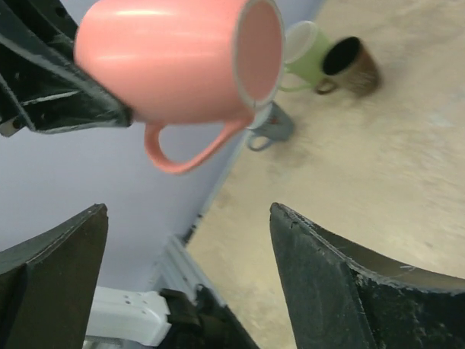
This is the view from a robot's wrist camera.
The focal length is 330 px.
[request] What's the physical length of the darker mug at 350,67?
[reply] 3.7 inches
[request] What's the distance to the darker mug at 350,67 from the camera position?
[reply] 18.5 inches
